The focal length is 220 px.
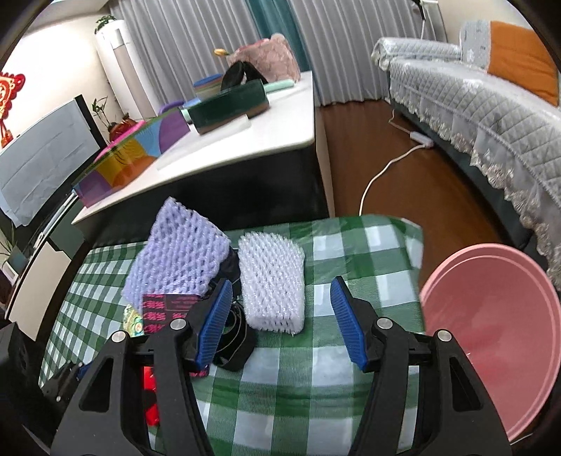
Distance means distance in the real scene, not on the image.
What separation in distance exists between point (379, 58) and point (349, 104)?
2.097 ft

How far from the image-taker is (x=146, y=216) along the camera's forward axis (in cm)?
28.3

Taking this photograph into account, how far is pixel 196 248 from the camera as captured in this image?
199 millimetres

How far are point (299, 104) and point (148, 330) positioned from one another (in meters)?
0.36

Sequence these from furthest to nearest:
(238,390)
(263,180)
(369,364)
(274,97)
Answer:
(274,97) > (263,180) > (238,390) > (369,364)

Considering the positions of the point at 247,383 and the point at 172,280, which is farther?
the point at 172,280

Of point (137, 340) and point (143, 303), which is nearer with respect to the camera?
point (137, 340)

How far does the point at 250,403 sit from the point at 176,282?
138mm

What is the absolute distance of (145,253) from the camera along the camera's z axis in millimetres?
203

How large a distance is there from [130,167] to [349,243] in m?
0.35

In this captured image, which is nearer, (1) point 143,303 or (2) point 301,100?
(1) point 143,303

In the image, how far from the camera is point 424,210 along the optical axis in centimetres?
59.1

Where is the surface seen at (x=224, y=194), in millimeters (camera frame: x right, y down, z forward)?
(-63, -41, 236)

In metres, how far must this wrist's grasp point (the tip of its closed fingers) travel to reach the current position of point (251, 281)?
0.05

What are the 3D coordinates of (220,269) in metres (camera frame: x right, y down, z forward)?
(-0.056, 0.037, 0.196)

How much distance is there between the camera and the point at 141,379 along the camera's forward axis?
0.06 metres

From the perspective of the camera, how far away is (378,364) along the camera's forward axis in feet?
0.20

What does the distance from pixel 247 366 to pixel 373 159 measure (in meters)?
0.96

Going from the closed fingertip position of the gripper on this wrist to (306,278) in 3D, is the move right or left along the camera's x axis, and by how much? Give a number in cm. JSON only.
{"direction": "right", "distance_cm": 2.4}

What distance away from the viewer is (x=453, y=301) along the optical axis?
0.22m

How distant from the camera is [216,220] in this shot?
0.27 metres

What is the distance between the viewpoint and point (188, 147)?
275mm

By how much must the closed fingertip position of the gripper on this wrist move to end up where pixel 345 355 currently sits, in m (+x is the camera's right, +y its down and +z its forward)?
(0.048, 0.058, 0.009)

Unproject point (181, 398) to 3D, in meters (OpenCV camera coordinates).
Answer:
(-0.027, 0.046, 0.040)

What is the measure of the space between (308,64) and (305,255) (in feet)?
6.40

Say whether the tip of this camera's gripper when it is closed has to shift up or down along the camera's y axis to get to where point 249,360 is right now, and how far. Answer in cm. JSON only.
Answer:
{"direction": "down", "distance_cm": 7.3}

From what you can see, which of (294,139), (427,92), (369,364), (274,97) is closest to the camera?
(369,364)
